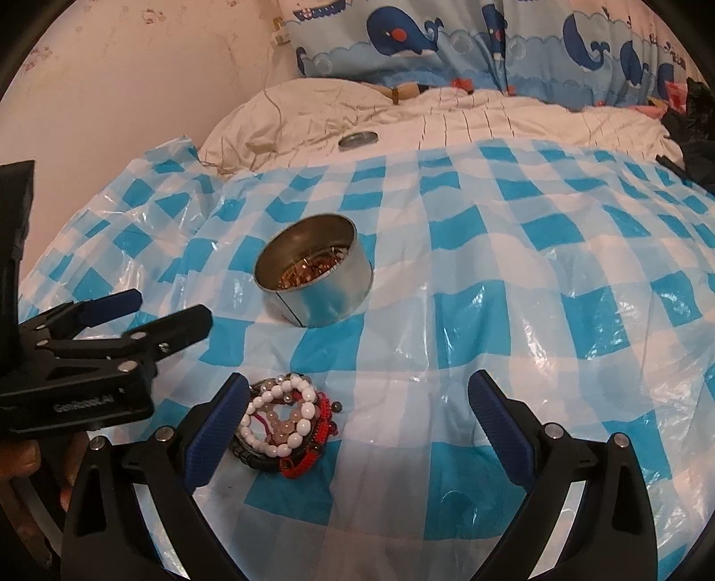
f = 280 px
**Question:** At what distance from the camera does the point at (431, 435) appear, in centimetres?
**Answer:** 13.4 cm.

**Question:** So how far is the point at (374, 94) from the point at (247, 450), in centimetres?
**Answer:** 100.5 cm.

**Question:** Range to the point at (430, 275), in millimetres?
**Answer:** 207 mm.

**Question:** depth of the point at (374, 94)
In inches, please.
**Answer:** 29.3 in.

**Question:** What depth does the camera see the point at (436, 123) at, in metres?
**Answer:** 0.560 m.

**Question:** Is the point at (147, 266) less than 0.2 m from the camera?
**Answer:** No.

